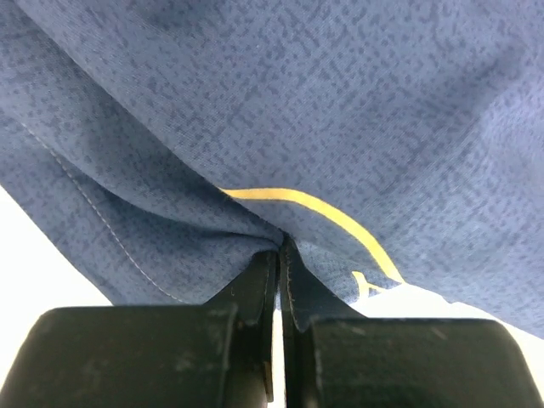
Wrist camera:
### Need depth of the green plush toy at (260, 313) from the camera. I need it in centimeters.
I don't see a green plush toy.

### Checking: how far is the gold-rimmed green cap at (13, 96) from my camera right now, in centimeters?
I can't find the gold-rimmed green cap in this picture.

